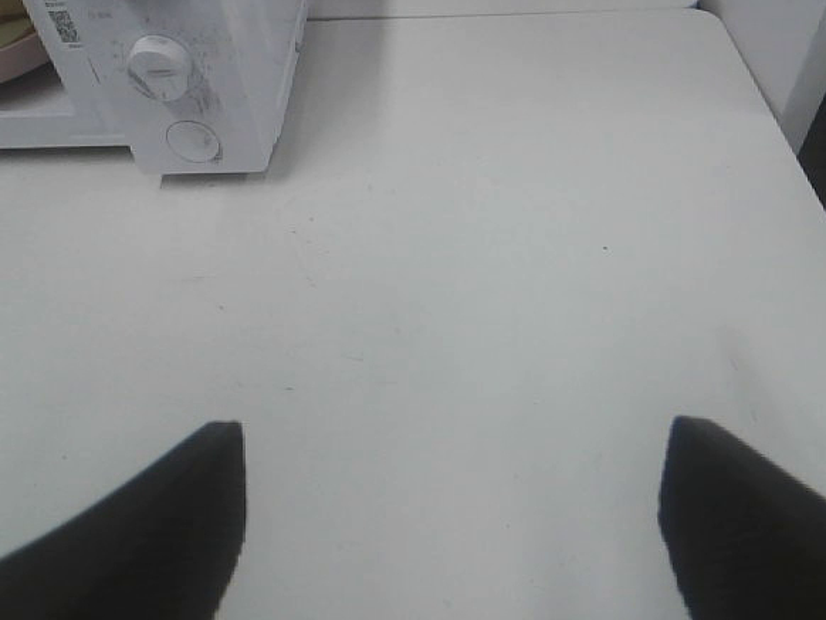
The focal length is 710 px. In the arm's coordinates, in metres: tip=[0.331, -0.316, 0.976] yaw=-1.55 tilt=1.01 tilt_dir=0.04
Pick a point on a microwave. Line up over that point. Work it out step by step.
Microwave: at (172, 65)
Going straight down, the gripper lands: below the picture
Offset right in the picture ≈ -0.168 m
Offset up in the picture ≈ 0.324 m
Picture right, in the arm's axes = (cos(yaw), sin(yaw)) = (cos(-1.55), sin(-1.55)) = (0.021, -1.000)
Picture up, in the arm's axes = (-sin(yaw), cos(yaw)) = (1.000, 0.021)
Move = offset right × picture right + offset up × picture up = -0.168 × (0.021, -1.000) + 0.324 × (1.000, 0.021) = (0.320, 0.175) m
Target = tip + move = (0.331, -0.316) + (0.320, 0.175) = (0.651, -0.141) m
Length of the move = √(0.320² + 0.175²) = 0.365 m
Lined up to begin with (within 0.02 m)? 0.365 ≥ 0.02, so no
